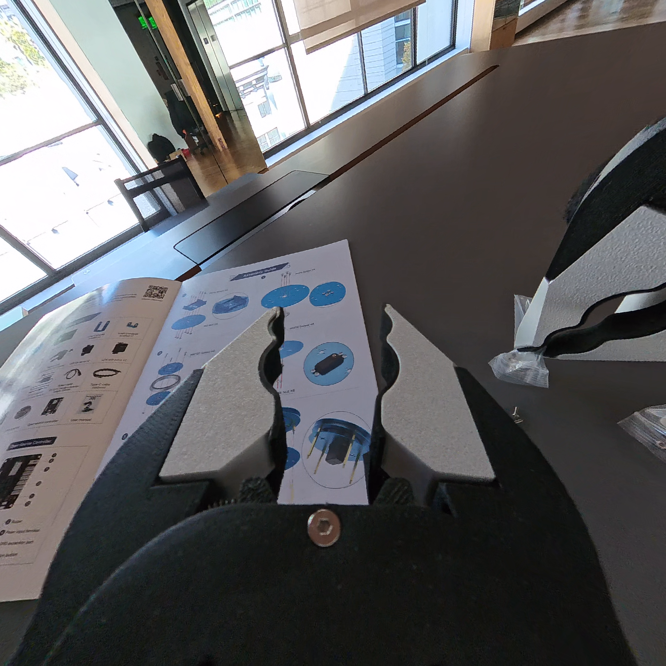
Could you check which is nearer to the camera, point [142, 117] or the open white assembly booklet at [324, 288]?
The open white assembly booklet at [324, 288]
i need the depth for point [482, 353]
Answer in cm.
About 19cm
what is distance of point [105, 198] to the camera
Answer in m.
About 2.65m
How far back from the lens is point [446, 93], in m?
About 0.58m
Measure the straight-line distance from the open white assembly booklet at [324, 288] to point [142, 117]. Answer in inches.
About 110in
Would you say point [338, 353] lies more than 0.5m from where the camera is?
No
